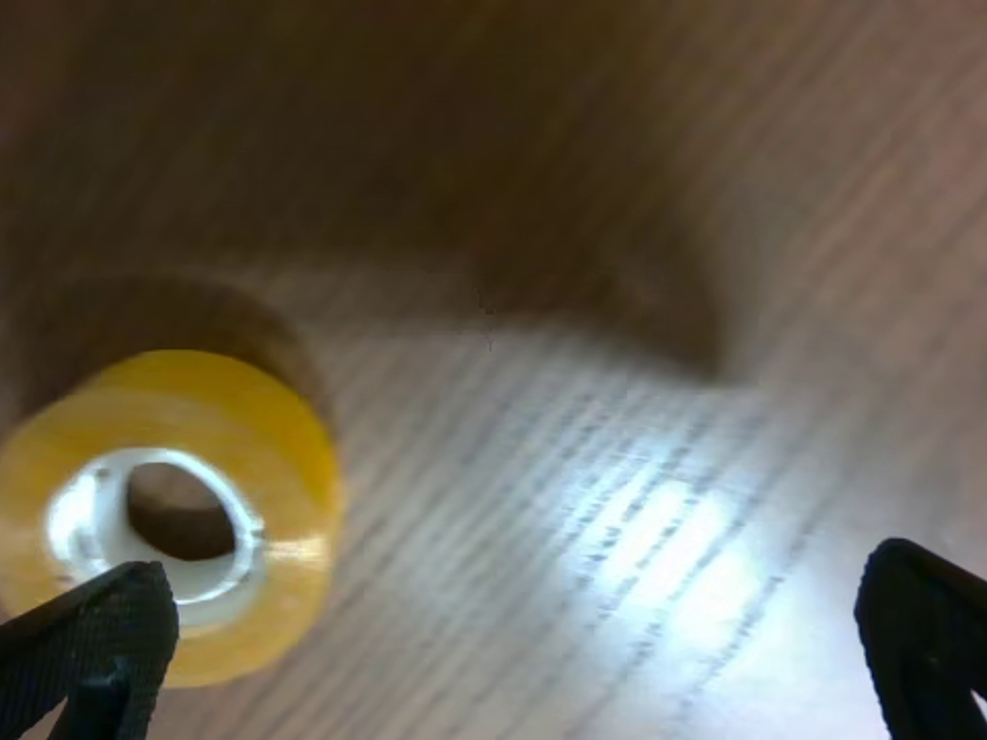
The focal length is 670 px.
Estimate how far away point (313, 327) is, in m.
0.115
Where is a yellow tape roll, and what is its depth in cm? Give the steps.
Pixel: (188, 410)
Edge pixels: (14, 434), (325, 580)
Size in pixels = sqrt((325 - 14)**2 + (580 - 434)**2) = 344 px
Physical size ~ 5.2 cm
Depth = focal length * physical size / size in pixels = 670 * 5.2 / 344 = 10.1 cm
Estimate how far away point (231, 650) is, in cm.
11.2
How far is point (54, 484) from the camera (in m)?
0.103
